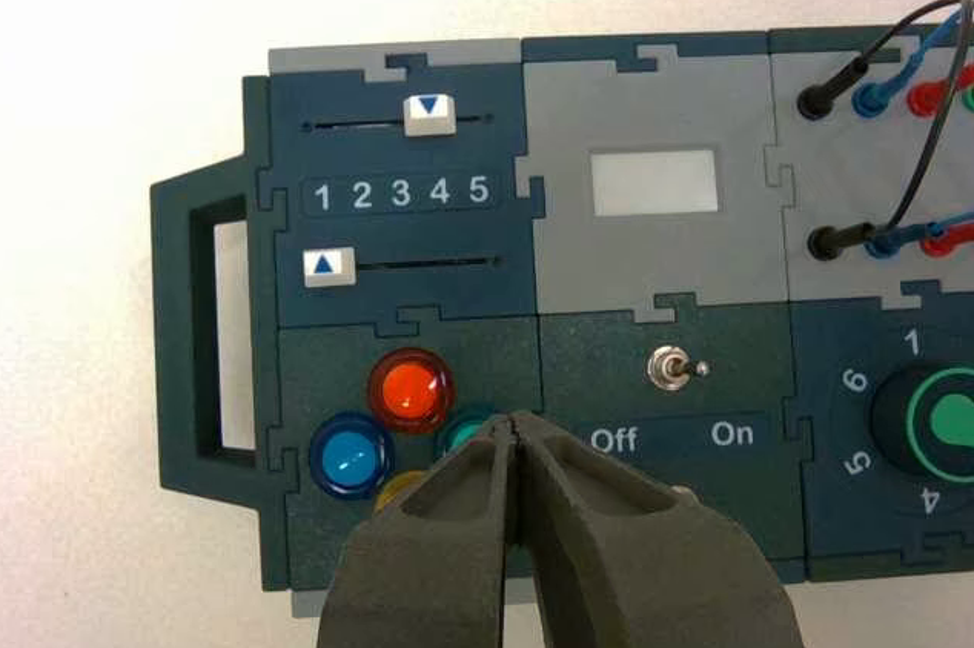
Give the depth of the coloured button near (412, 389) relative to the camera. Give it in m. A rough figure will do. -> 0.24
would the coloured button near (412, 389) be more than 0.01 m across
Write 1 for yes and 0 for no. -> 1
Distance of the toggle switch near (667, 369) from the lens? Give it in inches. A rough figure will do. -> 10
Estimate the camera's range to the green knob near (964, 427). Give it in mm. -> 237
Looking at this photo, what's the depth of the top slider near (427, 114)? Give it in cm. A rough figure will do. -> 25
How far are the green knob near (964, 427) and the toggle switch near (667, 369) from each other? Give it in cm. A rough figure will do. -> 11
